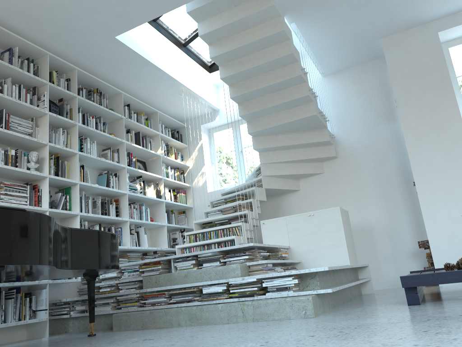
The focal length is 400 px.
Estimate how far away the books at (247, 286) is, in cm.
335.5
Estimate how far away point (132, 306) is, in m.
3.85
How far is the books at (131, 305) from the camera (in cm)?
385.4
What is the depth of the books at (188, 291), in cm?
362.4
